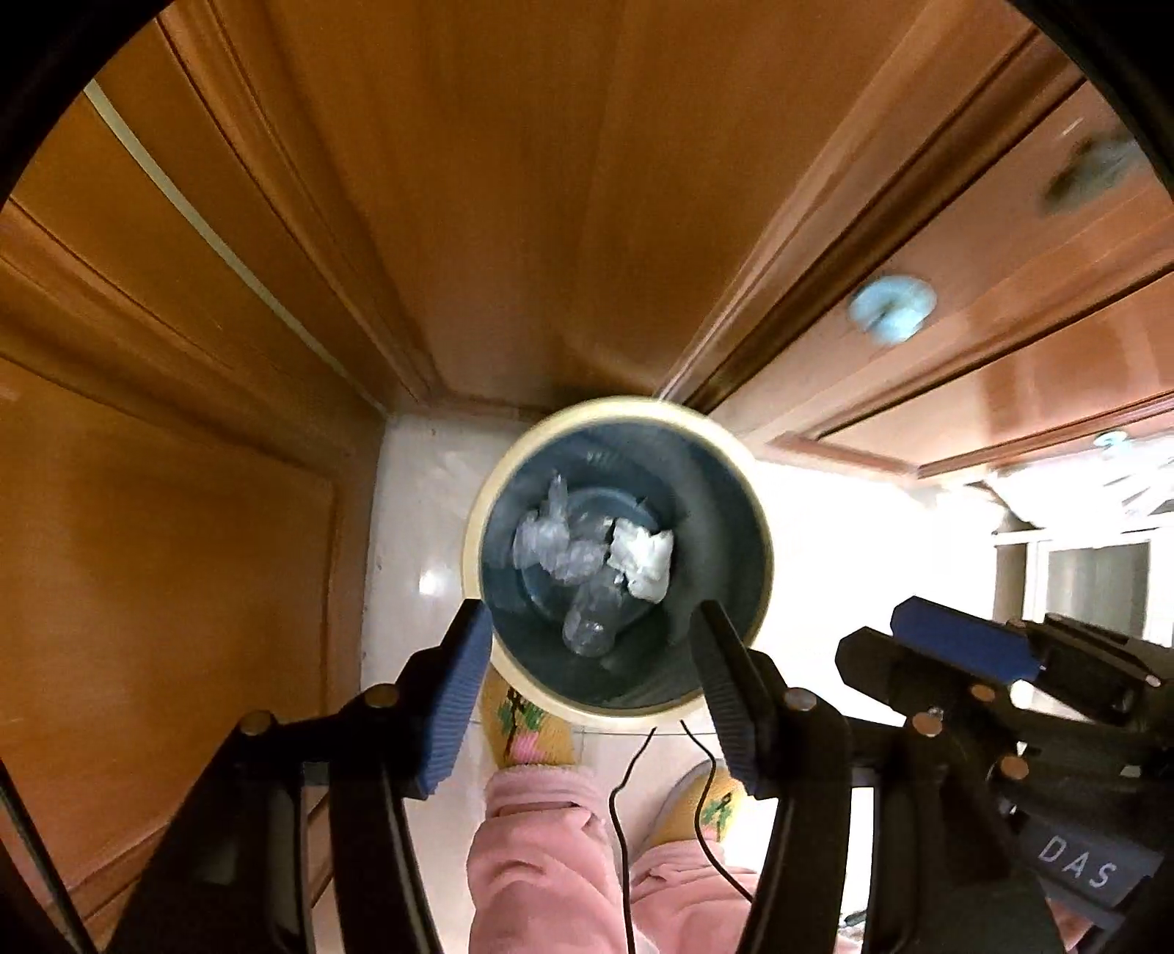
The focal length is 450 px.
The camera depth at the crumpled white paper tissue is 47.9 cm.
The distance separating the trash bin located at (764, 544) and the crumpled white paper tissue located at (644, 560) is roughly 16.9 cm.
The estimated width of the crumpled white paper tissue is 6.8 cm.
